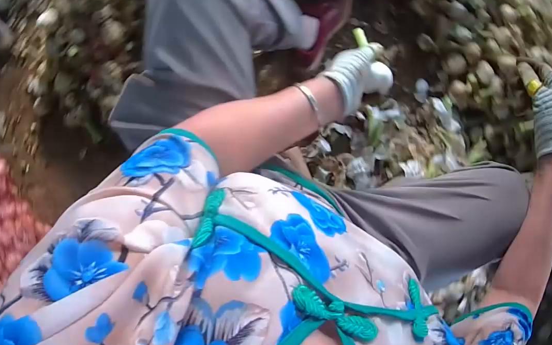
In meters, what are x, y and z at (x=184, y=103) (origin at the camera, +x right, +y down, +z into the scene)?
(-0.112, -0.085, 0.376)

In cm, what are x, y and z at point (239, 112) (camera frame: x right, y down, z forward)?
(-3.7, -6.1, 31.7)

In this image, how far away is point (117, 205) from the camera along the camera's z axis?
183 millimetres

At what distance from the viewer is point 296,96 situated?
13.36 inches

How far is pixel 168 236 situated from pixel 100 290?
0.07m

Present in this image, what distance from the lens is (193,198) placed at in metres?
0.23

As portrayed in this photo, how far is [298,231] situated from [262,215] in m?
0.03

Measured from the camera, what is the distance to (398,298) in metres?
0.23

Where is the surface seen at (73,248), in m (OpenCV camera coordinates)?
(-0.101, 0.043, 0.136)

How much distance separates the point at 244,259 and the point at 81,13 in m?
0.63

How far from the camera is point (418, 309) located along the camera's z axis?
239 millimetres

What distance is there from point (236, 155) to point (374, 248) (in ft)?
0.54

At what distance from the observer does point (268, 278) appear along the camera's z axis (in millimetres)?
176

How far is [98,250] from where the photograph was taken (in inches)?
5.73

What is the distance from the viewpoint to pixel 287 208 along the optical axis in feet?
0.76

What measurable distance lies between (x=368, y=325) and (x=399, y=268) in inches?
3.80

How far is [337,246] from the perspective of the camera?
0.24 meters
